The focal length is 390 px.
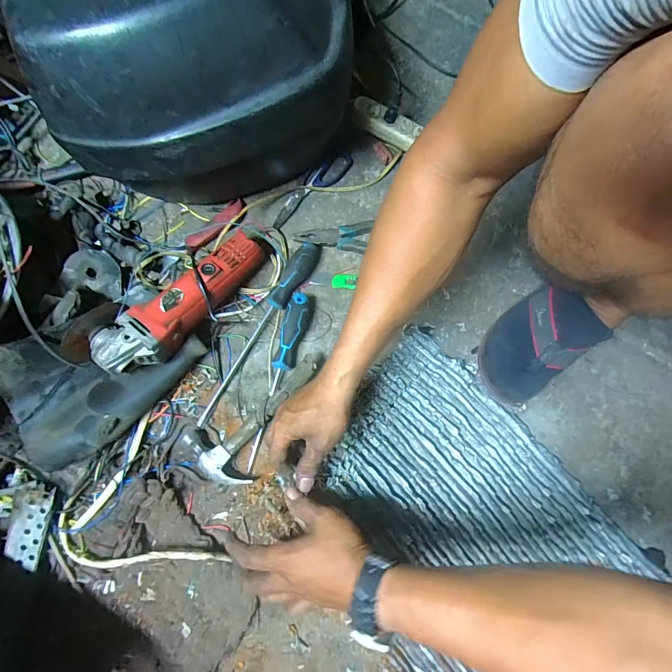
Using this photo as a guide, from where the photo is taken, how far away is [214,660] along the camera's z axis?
1.545ft

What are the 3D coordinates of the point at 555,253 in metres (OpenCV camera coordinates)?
(0.126, -0.048, 0.224)

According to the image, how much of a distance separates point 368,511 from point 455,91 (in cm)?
43.9

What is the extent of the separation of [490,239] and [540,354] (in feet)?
0.708

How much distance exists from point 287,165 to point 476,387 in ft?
1.401

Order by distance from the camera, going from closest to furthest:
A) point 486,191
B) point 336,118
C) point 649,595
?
point 649,595 → point 486,191 → point 336,118

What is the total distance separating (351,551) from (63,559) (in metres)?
0.385

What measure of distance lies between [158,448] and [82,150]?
389mm

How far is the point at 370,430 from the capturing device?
0.514 meters

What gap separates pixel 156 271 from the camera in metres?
0.610

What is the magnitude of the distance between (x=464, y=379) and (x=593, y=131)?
1.330 ft

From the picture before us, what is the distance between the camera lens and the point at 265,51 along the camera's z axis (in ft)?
1.331

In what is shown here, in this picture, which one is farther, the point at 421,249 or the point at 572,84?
the point at 421,249

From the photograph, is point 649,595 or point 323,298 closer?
point 649,595

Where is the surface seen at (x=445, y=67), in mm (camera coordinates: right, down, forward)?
(204, -499, 725)

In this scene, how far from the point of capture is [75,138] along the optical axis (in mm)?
440

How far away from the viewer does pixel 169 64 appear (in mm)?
389

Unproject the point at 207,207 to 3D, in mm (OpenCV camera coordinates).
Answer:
(-210, -210, 635)

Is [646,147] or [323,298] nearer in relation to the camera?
[646,147]

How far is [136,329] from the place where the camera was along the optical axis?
1.587 ft

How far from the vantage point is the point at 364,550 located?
360 mm

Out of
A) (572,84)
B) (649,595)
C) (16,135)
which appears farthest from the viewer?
(16,135)

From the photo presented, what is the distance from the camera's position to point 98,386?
518 millimetres
